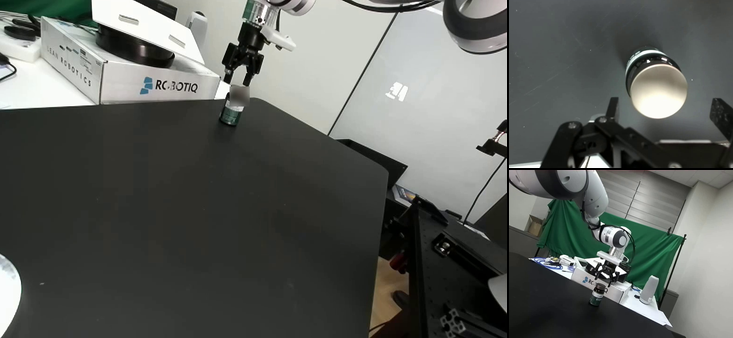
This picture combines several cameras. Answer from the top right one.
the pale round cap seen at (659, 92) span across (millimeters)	52
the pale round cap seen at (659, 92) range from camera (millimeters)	157
